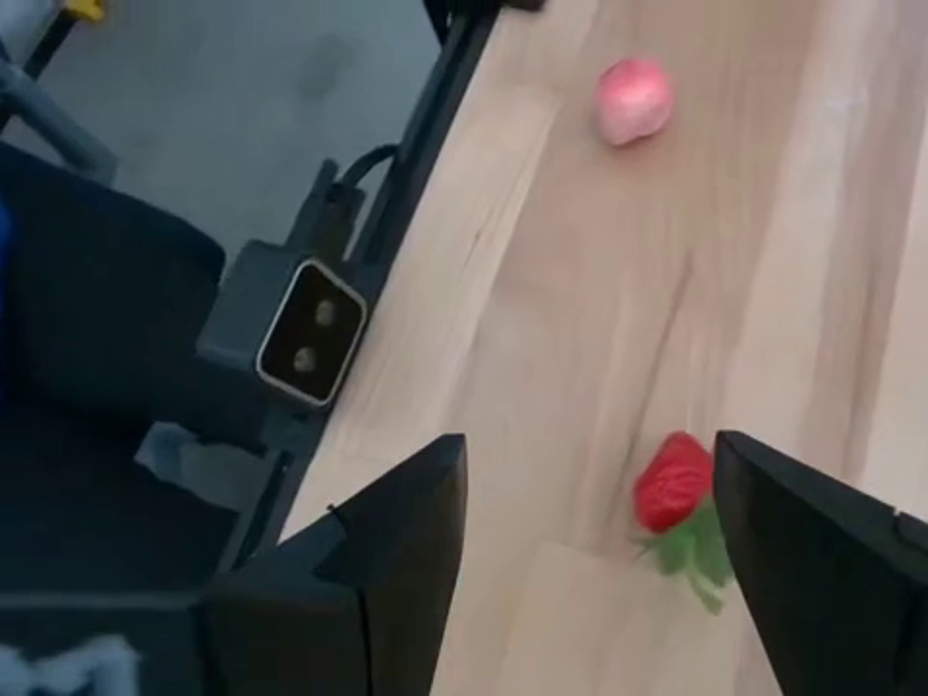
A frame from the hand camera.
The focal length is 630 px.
To grasp the red strawberry seen at column 673, row 484, the gripper must open about 1.8 cm.
Based on the photo, the length of the red strawberry seen at column 673, row 484 is estimated at 3.0 cm.
